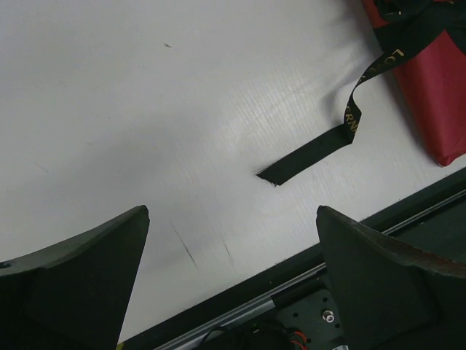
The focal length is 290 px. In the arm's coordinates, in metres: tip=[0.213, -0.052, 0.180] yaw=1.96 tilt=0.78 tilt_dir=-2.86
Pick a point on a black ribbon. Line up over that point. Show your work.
Black ribbon: at (419, 30)
Going straight down, the gripper lands at: (218, 178)
Gap right in the image ≈ 0.179 m
Gap up in the image ≈ 0.137 m
Image right, in the arm's axes = (cos(yaw), sin(yaw)) = (cos(1.96), sin(1.96)) = (-0.379, 0.925)
Image up, in the arm's axes = (-sin(yaw), cos(yaw)) = (-0.925, -0.379)
Move = gap right · image right + gap up · image up = 0.179 · (-0.379, 0.925) + 0.137 · (-0.925, -0.379) = (-0.195, 0.114) m
Target = tip + move = (0.213, -0.052) + (-0.195, 0.114) = (0.018, 0.062) m
Length of the move = √((-0.195)² + 0.114²) = 0.226 m
Lined up to begin with (within 0.02 m)? 0.226 ≥ 0.02, so no
